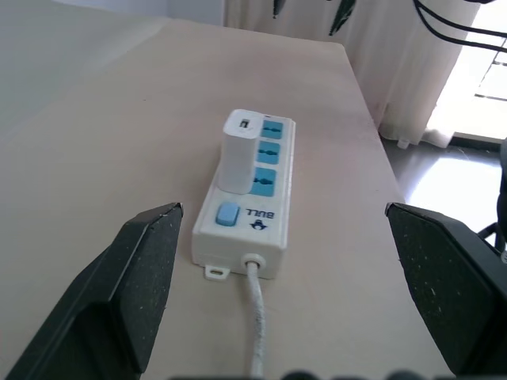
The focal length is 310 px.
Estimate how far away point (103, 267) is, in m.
0.064
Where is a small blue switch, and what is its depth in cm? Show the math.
Location: (226, 214)
Edges: (217, 210), (237, 216)
Span in the image = √((237 - 217)² + (216 - 210)²) = 21 px
Actual span ≈ 1.4 cm
Distance = focal length · actual span / span in the image = 310 · 1.4 / 21 = 20.7 cm
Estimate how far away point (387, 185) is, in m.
0.319
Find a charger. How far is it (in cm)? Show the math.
Location: (240, 151)
Edges: (231, 193), (245, 110)
Span in the image = √((245 - 231)² + (193 - 110)²) = 84 px
Actual span ≈ 5.9 cm
Distance = focal length · actual span / span in the image = 310 · 5.9 / 84 = 21.8 cm
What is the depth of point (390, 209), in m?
0.102
